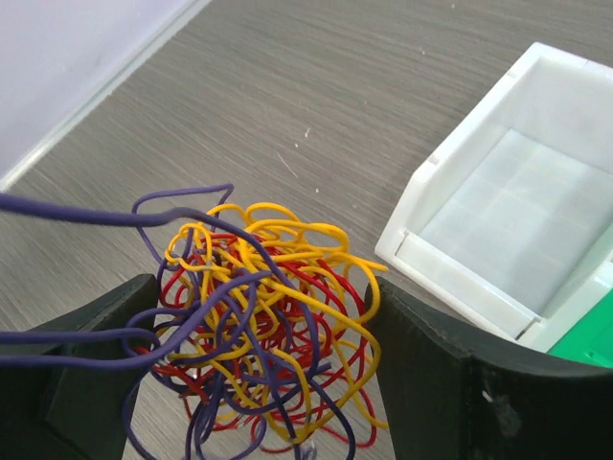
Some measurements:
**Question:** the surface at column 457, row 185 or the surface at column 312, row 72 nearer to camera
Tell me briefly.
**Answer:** the surface at column 457, row 185

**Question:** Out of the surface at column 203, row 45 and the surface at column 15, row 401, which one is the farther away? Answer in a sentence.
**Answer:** The farther one is the surface at column 203, row 45.

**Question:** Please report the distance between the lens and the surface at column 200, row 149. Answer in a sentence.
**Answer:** It's roughly 16.3 inches from the lens.

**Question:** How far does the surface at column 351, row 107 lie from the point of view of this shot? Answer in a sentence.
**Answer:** The camera is 16.1 inches from the surface at column 351, row 107.

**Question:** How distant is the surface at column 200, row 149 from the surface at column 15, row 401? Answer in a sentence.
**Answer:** They're about 14.7 inches apart.

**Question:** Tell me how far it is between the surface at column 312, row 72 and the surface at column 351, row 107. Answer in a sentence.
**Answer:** It's about 2.6 inches.

